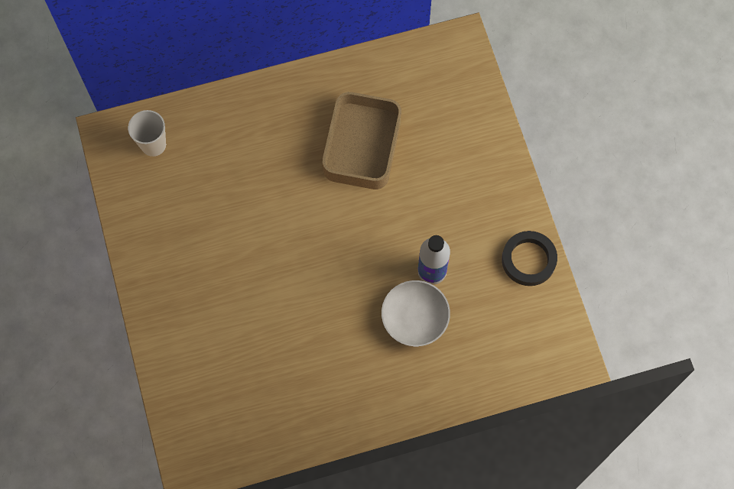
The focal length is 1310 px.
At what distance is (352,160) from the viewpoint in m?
2.721

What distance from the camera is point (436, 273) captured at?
8.425 ft

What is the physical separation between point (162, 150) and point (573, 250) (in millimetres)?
1253

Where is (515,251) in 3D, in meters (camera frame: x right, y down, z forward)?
(0.303, 0.015, 2.657)

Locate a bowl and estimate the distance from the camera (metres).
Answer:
(415, 313), 2.611 metres

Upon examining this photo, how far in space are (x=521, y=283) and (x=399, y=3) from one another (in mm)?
1039

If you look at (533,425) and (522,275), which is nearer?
(533,425)

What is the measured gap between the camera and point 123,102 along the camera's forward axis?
3.434 m

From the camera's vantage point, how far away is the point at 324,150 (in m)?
2.679

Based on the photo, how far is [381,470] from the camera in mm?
2109

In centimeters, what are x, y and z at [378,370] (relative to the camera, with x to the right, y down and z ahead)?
(2.2, 24.8, 257.8)

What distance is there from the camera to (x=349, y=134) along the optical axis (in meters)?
2.740

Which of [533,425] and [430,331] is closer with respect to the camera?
[533,425]

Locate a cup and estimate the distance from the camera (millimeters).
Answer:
[148, 132], 2732 millimeters

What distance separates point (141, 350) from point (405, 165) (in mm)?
659

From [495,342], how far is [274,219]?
1.693 ft

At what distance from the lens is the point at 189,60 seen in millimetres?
3330

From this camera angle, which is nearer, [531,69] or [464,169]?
[464,169]

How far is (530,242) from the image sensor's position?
104.83 inches
